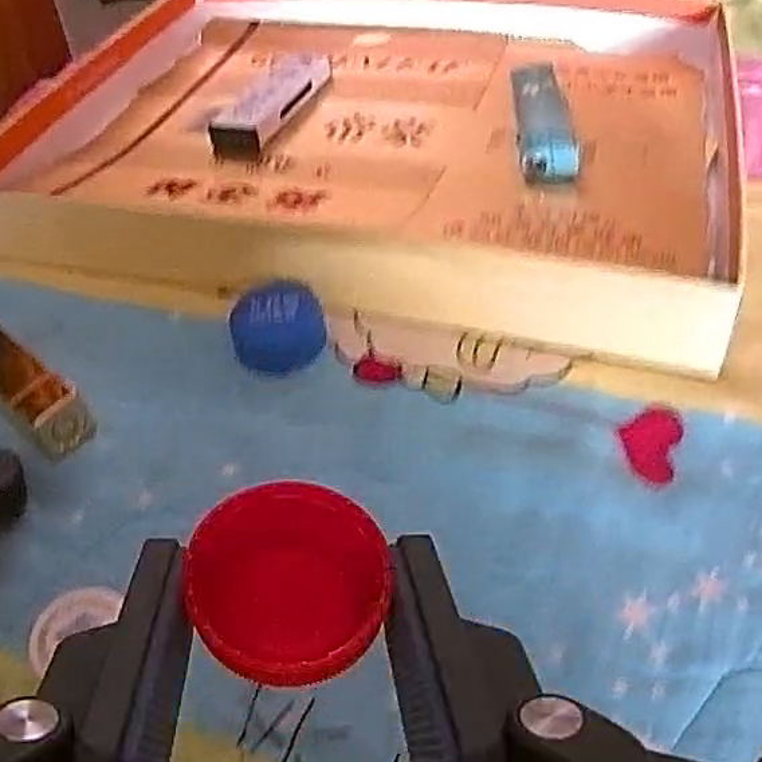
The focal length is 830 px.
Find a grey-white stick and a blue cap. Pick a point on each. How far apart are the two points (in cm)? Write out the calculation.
Grey-white stick: pixel (267, 107), depth ≈ 35.4 cm
Blue cap: pixel (278, 328), depth ≈ 25.2 cm
Gap in the image plane ≈ 10.1 cm
Depth gap = 35.4 − 25.2 = 10.2 cm
Distance = √(gap in the image plane² + depth gap²) = √(10.1² + 10.2²) = 14.4 cm
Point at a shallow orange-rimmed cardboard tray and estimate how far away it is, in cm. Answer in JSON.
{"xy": [369, 291], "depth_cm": 26.1}
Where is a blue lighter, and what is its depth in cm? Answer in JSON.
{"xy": [545, 125], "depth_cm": 30.5}
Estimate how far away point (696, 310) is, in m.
0.210
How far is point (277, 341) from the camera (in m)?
0.252
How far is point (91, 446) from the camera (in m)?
0.247
